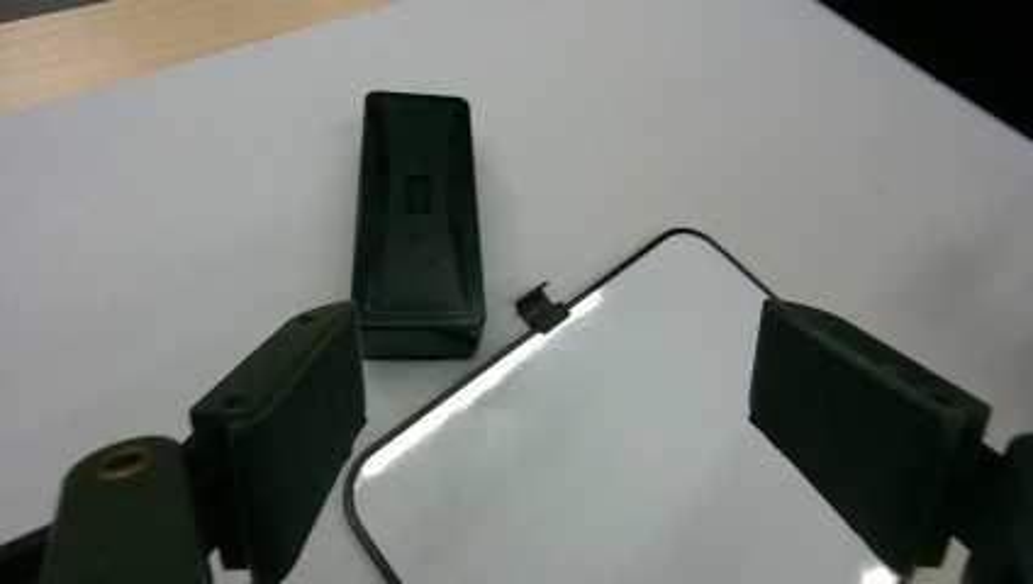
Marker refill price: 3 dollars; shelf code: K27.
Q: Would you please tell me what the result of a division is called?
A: The quotient.
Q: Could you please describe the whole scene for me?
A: A black, rectangular object with rounded corners rests on a pale surface. Next to it is a glossy white panel with a thin dark rim and a small black clip on its edge. Two dark gripper fingers come in from the left and right sides.
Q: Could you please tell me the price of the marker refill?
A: The marker refill costs 3 dollars.
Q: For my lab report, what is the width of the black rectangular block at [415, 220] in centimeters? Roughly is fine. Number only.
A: 5
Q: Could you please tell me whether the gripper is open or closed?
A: It is open.
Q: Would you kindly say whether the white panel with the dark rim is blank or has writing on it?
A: The visible part of the panel is blank.
